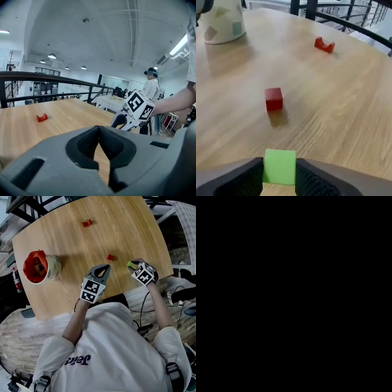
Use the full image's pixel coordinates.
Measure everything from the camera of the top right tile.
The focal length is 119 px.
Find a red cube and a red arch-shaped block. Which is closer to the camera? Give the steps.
Red cube: pixel (274, 99), depth: about 20.6 cm
Red arch-shaped block: pixel (324, 46), depth: about 36.3 cm
Comparison: 20.6 < 36.3
Closer to the camera: red cube
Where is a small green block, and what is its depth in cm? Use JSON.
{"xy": [281, 167], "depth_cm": 11.4}
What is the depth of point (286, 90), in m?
0.257
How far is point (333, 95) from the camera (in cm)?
25.1
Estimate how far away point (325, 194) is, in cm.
6.1
